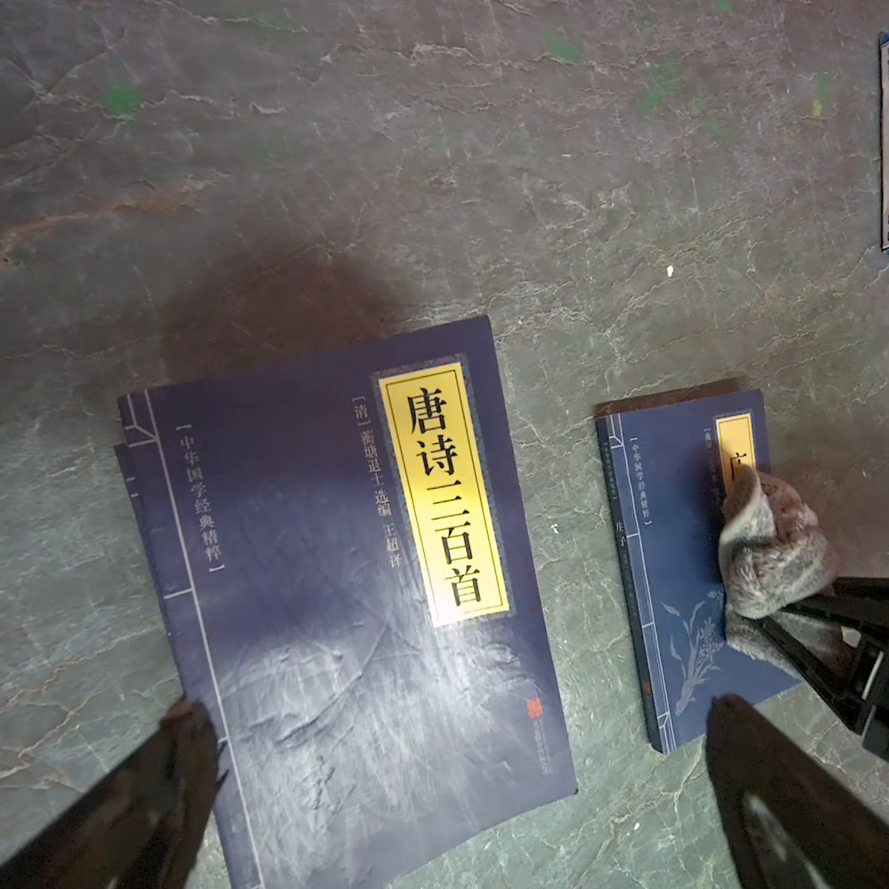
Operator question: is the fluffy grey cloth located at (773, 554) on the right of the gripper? Yes
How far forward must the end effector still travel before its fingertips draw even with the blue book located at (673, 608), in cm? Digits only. 16
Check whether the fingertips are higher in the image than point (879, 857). Yes
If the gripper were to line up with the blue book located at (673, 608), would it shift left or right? right
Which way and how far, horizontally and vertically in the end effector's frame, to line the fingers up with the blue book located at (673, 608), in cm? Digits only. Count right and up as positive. (12, -13)
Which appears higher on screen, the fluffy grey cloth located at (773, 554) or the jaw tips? The fluffy grey cloth located at (773, 554)
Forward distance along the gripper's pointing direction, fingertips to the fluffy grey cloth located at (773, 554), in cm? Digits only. 16
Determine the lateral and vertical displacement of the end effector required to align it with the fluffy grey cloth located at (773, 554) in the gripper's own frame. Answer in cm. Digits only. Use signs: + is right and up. (17, -9)
